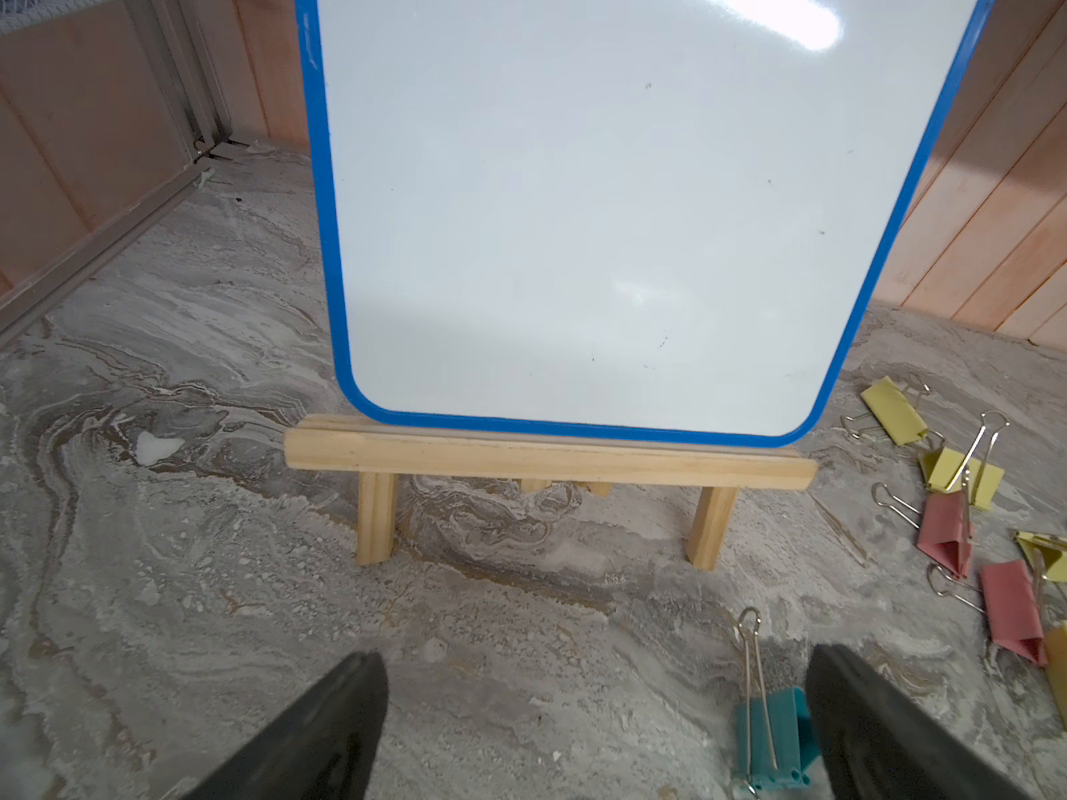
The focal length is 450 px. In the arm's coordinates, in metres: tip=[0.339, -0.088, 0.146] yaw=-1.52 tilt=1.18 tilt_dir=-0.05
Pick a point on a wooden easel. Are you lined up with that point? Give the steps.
Wooden easel: at (370, 448)
Where the gripper would land, going straight down: (527, 738)
Error right in the picture ≈ -0.076 m
Error up in the picture ≈ 0.077 m
Picture right, in the arm's axes = (cos(yaw), sin(yaw)) = (cos(-1.52), sin(-1.52)) = (0.051, -0.999)
Picture up, in the arm's axes = (-sin(yaw), cos(yaw)) = (0.999, 0.051)
Move = error right · picture right + error up · picture up = -0.076 · (0.051, -0.999) + 0.077 · (0.999, 0.051) = (0.073, 0.080) m
New position = tip + move = (0.339, -0.088) + (0.073, 0.080) = (0.412, -0.008) m
Length of the move = √(0.073² + 0.080²) = 0.108 m
Lined up (within 0.02 m)? 0.108 ≥ 0.02, so no
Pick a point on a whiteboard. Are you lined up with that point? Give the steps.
Whiteboard: at (615, 187)
Where the gripper would land, going straight down: (527, 738)
Error right in the picture ≈ -0.001 m
Error up in the picture ≈ 0.128 m
Picture right, in the arm's axes = (cos(yaw), sin(yaw)) = (cos(-1.52), sin(-1.52)) = (0.051, -0.999)
Picture up, in the arm's axes = (-sin(yaw), cos(yaw)) = (0.999, 0.051)
Move = error right · picture right + error up · picture up = -0.001 · (0.051, -0.999) + 0.128 · (0.999, 0.051) = (0.128, 0.008) m
New position = tip + move = (0.339, -0.088) + (0.128, 0.008) = (0.467, -0.080) m
Length of the move = √(0.128² + 0.008²) = 0.128 m
Lined up (within 0.02 m)? 0.128 ≥ 0.02, so no
